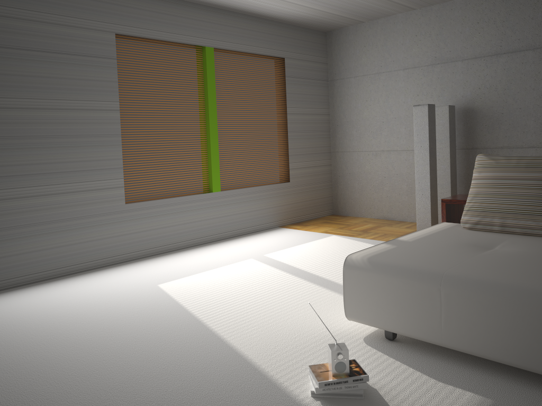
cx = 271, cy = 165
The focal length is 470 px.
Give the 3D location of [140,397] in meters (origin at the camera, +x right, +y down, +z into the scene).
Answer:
(-0.68, 1.21, 2.43)

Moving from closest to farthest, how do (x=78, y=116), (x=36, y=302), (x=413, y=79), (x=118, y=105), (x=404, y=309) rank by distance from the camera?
(x=404, y=309)
(x=36, y=302)
(x=78, y=116)
(x=118, y=105)
(x=413, y=79)

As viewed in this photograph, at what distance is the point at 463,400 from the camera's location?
89.5 inches

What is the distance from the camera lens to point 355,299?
3036 mm

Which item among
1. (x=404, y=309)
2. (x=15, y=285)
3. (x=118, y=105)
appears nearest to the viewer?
(x=404, y=309)

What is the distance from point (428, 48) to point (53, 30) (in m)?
4.90

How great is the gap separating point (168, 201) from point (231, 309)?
7.85 ft

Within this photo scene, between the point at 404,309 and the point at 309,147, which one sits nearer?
the point at 404,309

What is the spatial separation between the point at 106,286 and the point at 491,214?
11.3 feet

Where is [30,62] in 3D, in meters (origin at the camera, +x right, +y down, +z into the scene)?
(-2.37, -1.02, 4.62)

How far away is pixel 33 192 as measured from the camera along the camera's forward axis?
4.64m

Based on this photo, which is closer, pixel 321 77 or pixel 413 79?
pixel 413 79

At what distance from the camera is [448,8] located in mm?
6497

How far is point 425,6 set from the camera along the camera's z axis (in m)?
6.69

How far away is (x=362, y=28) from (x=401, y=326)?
5682mm

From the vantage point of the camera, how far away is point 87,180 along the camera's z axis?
16.5ft

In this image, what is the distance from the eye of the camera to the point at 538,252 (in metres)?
2.97

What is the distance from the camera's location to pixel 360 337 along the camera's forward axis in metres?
3.05

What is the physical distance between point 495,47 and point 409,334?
468cm

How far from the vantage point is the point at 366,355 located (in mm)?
2788

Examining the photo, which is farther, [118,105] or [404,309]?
[118,105]

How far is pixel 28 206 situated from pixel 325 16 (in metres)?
4.79

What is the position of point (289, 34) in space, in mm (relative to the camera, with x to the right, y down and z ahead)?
(285, -2049, 7311)
